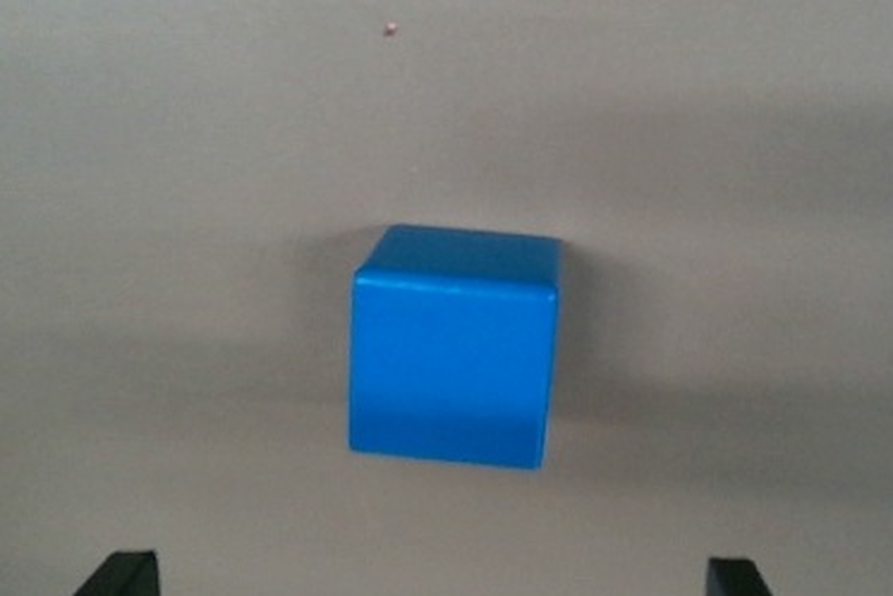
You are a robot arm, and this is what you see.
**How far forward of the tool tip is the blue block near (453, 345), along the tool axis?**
~6.7 cm

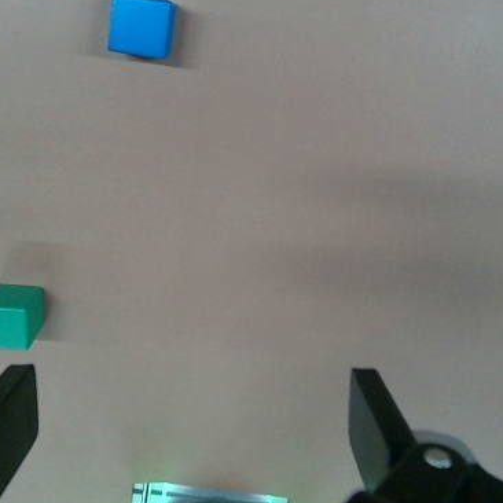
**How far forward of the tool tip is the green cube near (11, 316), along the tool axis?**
~36.5 cm

